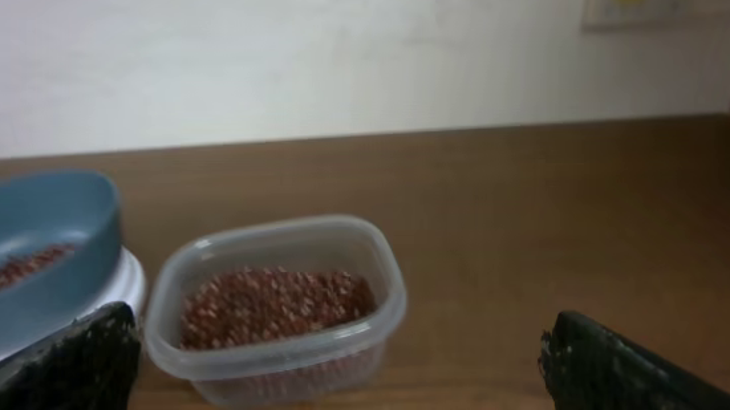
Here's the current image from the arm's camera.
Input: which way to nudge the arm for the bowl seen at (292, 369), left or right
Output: left
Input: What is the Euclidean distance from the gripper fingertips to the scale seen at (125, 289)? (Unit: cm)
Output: 31.4
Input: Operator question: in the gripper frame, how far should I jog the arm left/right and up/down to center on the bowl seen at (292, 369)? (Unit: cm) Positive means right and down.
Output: -3.0, 12.6
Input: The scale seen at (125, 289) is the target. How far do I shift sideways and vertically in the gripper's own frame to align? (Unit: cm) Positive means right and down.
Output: -18.0, 16.0
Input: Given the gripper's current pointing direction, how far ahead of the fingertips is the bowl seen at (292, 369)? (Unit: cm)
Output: 9.7
